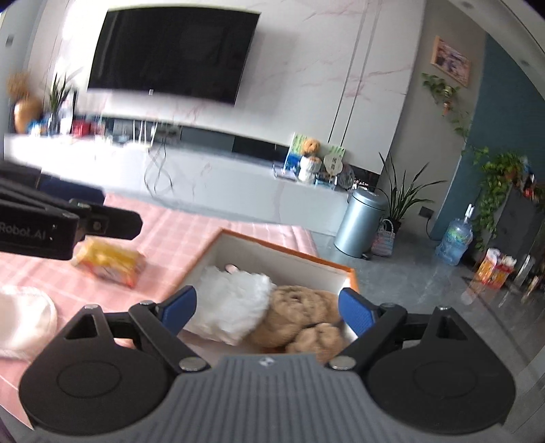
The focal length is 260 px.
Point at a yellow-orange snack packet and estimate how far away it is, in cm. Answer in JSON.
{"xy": [111, 262], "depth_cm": 34.8}
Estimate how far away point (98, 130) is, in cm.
162.7
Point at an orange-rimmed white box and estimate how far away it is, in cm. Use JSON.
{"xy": [290, 251], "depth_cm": 37.2}
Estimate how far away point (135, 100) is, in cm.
155.2
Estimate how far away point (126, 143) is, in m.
1.518
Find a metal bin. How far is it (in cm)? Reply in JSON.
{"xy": [363, 223], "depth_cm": 148.8}
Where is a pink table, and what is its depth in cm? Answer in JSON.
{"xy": [170, 235], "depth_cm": 52.1}
